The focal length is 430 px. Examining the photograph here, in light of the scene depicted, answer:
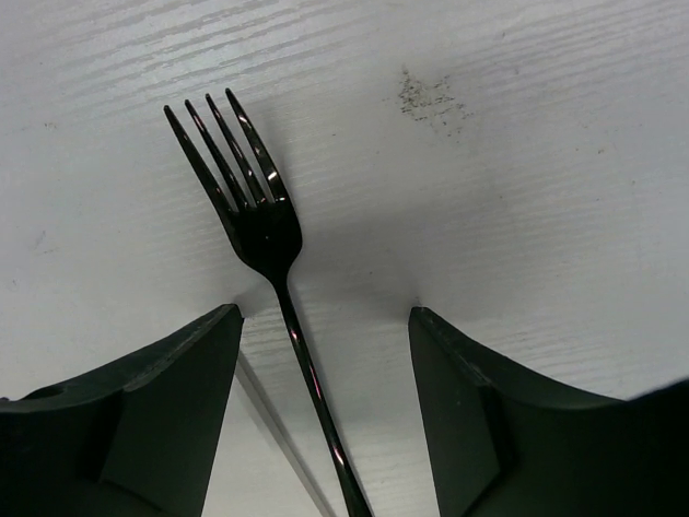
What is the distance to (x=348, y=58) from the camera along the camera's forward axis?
0.391ft

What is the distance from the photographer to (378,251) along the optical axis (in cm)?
14.1

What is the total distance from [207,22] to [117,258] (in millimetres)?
80

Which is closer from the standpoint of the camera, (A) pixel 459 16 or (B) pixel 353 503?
(A) pixel 459 16

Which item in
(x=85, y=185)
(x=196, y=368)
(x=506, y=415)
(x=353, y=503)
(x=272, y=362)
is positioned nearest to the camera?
(x=506, y=415)

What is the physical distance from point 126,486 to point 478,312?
116 mm

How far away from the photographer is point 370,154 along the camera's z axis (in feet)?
0.42

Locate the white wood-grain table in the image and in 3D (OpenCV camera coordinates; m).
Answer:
(520, 128), at (0.051, -0.038, 0.126)

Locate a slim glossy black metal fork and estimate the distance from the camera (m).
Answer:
[260, 221], 0.134 m

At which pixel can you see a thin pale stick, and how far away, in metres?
[281, 434], 0.172 metres

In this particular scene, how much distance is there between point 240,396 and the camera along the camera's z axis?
0.17 meters

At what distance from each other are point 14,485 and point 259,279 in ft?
0.32

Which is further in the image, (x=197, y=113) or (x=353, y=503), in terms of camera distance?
(x=353, y=503)

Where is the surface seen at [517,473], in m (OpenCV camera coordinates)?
(0.026, 0.033, 0.064)

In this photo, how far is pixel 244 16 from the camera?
0.12 metres

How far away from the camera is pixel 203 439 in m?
0.11

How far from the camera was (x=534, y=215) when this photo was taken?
13.5 centimetres

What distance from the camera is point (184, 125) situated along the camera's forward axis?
12.6 cm

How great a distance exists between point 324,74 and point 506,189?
0.07 m

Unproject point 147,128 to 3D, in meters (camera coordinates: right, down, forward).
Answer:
(-0.059, -0.039, 0.127)
